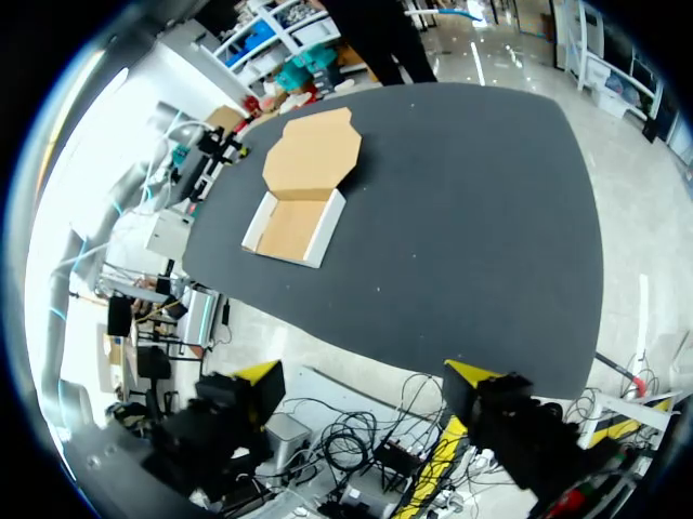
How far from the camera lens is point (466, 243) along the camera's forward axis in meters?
0.31

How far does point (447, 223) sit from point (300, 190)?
291 millimetres

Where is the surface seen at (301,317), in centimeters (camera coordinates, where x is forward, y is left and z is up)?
(38.6, 10.7, -7.0)

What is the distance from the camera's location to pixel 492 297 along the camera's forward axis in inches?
10.85

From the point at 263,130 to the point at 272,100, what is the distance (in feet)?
8.14

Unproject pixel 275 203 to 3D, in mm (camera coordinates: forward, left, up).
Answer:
(487, 204, 174)

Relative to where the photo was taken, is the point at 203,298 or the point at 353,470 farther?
the point at 203,298

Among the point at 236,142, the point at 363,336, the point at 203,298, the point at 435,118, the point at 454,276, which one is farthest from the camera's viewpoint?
the point at 203,298

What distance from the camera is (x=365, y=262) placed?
0.36 metres

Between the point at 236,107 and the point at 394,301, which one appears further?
the point at 236,107

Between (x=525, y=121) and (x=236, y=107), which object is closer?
(x=525, y=121)

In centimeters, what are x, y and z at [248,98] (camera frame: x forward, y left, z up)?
(231.7, 173.6, 273.1)

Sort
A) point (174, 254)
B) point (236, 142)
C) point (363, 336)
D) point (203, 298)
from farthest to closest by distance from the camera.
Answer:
point (174, 254) > point (203, 298) > point (236, 142) > point (363, 336)

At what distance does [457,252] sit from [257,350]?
58.11 inches

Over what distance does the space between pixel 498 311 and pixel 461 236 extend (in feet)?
0.41

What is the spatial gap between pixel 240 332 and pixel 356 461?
3.955 ft

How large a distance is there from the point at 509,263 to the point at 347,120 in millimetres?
382

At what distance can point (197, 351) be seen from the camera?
1622mm

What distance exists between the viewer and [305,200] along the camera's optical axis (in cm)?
45.2

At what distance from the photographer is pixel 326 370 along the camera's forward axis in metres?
1.14

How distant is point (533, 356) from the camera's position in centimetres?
23.0

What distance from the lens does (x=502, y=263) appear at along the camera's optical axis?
0.28 m

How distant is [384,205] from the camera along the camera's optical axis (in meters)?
0.38
